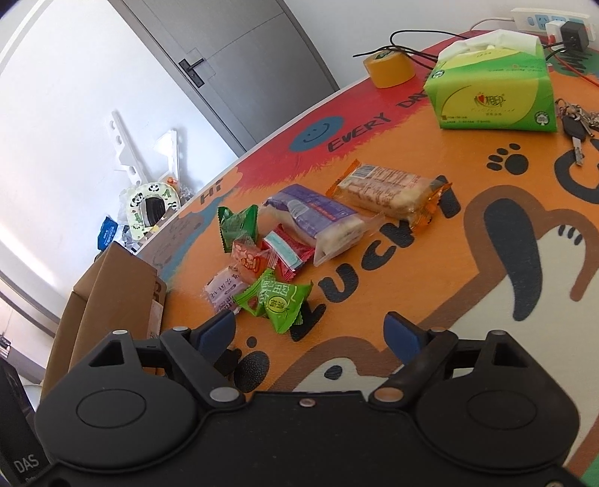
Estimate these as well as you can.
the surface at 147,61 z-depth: 1.3 m
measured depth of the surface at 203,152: 1.8 m
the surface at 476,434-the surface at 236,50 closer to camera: the surface at 476,434
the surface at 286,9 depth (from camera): 1.3 m
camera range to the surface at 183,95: 1.5 m
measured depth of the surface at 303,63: 1.6 m
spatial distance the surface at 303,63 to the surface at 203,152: 0.9 m
